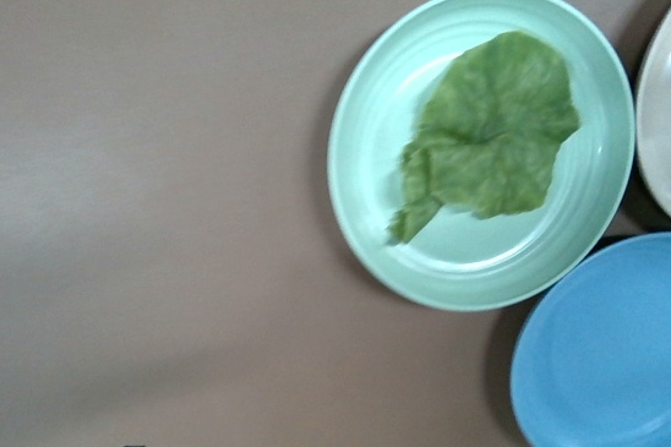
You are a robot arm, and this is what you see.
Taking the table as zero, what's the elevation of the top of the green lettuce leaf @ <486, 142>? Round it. About 2 cm
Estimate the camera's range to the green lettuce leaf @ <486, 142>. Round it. About 31 cm
